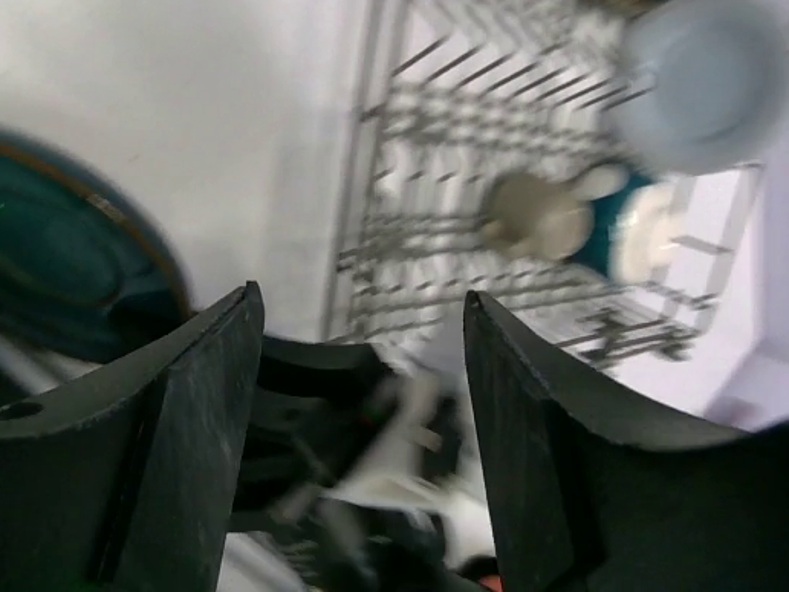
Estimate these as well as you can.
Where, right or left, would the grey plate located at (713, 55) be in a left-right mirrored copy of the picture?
left

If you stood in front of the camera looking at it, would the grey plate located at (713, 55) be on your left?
yes

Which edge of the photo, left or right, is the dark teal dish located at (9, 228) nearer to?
left

